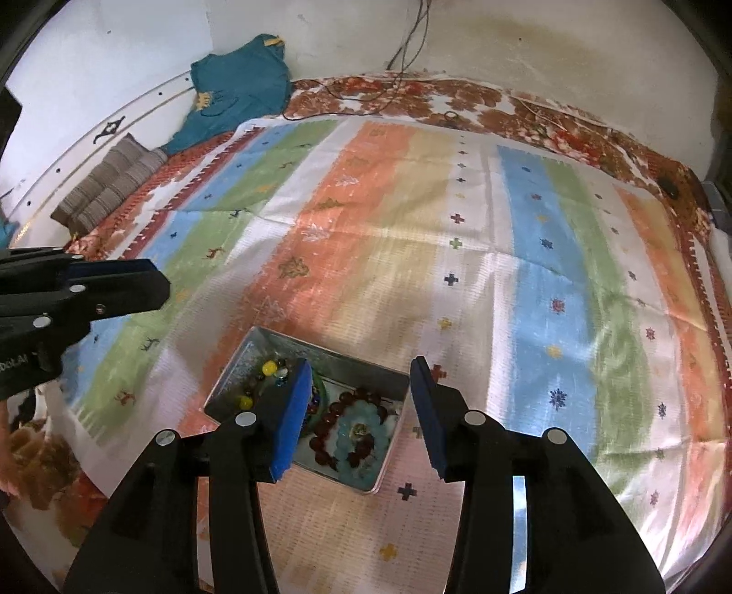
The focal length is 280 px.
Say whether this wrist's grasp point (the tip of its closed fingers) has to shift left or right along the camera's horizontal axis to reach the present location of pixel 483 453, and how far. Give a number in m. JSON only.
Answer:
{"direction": "right", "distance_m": 0.030}

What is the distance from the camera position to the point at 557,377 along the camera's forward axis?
0.238 metres

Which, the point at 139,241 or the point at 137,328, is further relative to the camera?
the point at 139,241

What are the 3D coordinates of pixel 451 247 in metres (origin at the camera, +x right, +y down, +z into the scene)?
(0.109, -0.066, 0.343)

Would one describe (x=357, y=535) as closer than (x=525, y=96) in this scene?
Yes

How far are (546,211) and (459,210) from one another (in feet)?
0.553

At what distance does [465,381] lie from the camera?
0.800ft

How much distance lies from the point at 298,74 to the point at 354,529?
1278mm

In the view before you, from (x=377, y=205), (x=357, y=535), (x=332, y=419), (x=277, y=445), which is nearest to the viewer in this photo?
(x=277, y=445)

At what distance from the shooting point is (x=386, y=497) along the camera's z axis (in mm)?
188

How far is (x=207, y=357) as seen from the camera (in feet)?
0.885

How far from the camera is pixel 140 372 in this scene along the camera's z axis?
0.253m

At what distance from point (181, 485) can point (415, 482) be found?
0.197m

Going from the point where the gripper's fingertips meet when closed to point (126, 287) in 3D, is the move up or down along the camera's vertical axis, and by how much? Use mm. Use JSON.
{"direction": "up", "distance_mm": 41}

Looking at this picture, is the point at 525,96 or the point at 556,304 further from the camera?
the point at 525,96

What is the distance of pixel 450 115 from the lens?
24.27 inches

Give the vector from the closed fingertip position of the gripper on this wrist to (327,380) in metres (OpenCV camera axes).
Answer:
(-0.037, 0.040, 0.127)

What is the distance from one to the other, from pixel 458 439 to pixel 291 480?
0.194m

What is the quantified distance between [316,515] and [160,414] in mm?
194

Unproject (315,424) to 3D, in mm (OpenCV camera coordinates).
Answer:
(-45, 113, 233)

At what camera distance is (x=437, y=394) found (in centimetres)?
9.1

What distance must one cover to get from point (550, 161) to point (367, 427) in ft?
2.205

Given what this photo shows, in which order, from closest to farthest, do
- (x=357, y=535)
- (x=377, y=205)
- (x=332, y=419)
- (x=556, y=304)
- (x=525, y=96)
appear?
(x=357, y=535) < (x=332, y=419) < (x=556, y=304) < (x=377, y=205) < (x=525, y=96)

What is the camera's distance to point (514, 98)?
60.9cm

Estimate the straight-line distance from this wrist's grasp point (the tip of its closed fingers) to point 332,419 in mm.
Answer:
132

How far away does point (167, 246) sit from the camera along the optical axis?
39.3cm

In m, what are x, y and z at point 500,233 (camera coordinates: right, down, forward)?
(0.190, -0.092, 0.356)
